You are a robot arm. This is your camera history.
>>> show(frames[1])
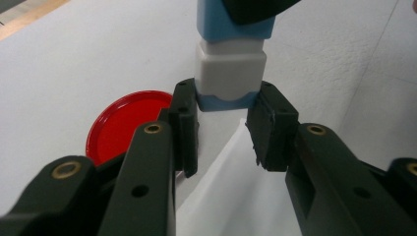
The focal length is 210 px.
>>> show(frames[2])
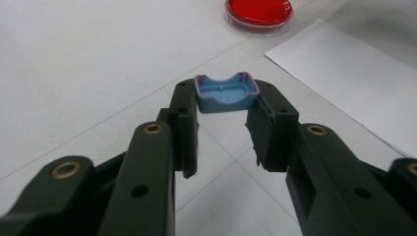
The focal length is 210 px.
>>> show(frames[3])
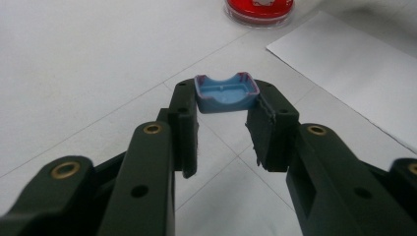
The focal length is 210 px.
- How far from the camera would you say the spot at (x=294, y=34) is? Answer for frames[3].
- 9.1 inches
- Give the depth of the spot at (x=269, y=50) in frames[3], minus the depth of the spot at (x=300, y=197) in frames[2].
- 5.5 inches
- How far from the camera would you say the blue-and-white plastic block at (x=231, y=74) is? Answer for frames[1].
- 3.5 inches
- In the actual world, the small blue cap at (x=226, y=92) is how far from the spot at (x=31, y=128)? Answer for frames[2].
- 6.2 inches
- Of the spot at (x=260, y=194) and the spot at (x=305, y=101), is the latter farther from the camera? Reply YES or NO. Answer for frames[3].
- YES
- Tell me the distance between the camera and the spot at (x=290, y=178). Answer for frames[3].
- 3.3 inches
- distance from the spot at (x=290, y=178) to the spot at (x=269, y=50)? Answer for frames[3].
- 6.4 inches
